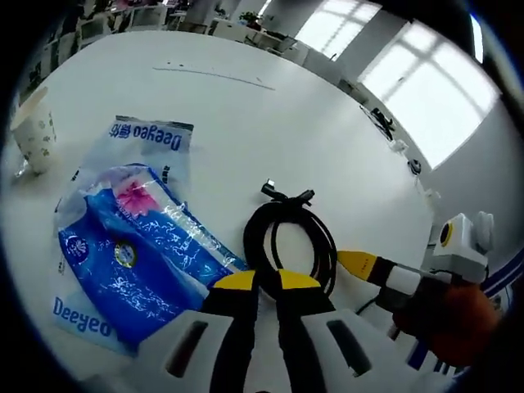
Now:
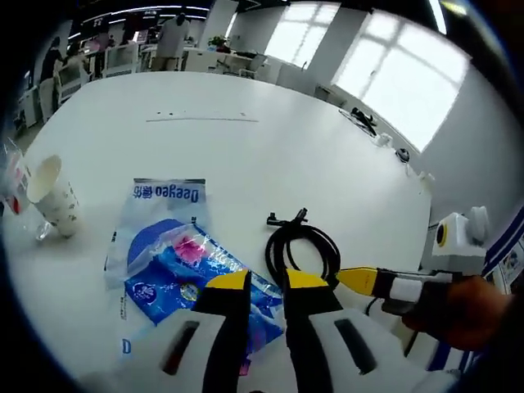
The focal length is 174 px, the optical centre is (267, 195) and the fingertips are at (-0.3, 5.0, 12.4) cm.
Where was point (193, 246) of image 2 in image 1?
[142, 195]
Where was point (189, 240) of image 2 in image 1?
[139, 186]
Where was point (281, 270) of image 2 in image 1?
[258, 252]
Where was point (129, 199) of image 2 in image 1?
[104, 137]
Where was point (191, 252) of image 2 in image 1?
[138, 202]
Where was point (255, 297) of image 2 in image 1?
[212, 272]
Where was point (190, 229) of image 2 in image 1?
[143, 173]
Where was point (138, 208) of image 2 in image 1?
[110, 147]
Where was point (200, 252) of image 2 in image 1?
[149, 203]
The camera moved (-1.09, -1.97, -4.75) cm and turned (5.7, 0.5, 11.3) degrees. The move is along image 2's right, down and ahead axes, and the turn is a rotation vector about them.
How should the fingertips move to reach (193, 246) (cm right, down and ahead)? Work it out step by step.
Same point in image 1: (142, 195)
Lens distortion: too large to triangulate
Depth ≈ 15.9 cm
Right of the camera ≈ -7.5 cm
Down from the camera ≈ 5.2 cm
Offset = (right, down, depth) - fingertips = (-7.5, 5.2, 15.9) - (-0.3, 5.0, 12.4) = (-7.2, 0.2, 3.5) cm
Is that point where the fingertips would close? no
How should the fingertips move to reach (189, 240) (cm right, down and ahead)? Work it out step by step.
Same point in image 1: (139, 186)
Lens distortion: too large to triangulate
Depth ≈ 16.2 cm
Right of the camera ≈ -8.0 cm
Down from the camera ≈ 4.6 cm
Offset = (right, down, depth) - fingertips = (-8.0, 4.6, 16.2) - (-0.3, 5.0, 12.4) = (-7.7, -0.4, 3.8) cm
Is that point where the fingertips would close? no
